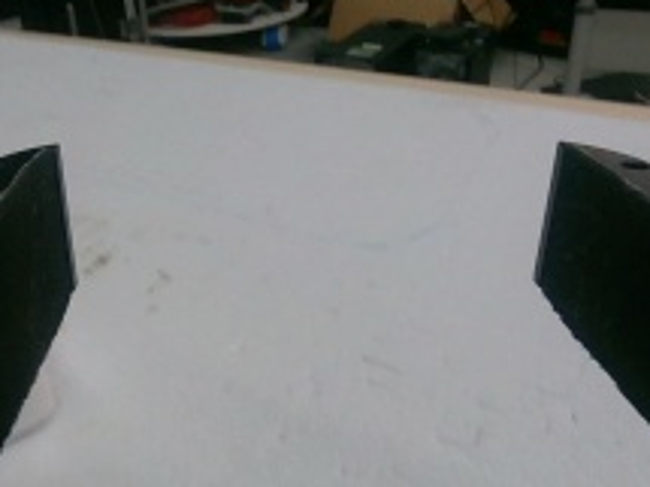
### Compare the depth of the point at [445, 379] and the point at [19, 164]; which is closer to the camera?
The point at [19, 164] sits closer.

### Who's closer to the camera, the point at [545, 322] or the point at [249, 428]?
The point at [249, 428] is nearer.

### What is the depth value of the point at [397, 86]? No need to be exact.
The depth is 47cm.

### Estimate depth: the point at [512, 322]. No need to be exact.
Roughly 25cm from the viewpoint.

